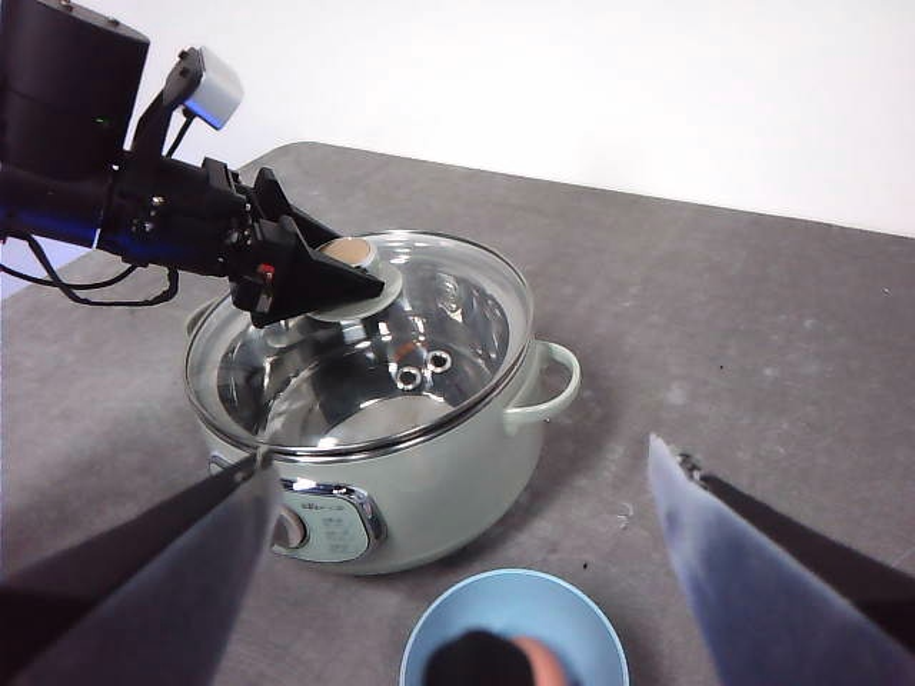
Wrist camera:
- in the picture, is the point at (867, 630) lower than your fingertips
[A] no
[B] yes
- B
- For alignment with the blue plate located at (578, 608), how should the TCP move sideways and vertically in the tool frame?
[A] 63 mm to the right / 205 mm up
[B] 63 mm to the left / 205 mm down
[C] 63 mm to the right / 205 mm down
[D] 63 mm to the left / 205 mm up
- C
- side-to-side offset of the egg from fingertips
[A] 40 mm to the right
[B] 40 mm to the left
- A
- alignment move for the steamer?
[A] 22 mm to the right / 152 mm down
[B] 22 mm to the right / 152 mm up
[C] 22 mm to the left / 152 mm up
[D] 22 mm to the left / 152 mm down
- D
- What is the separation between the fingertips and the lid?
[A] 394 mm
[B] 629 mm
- A
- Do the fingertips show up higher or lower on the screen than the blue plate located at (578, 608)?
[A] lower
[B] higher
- B
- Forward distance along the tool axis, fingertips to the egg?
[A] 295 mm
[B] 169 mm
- B
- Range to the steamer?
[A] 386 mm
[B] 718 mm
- A
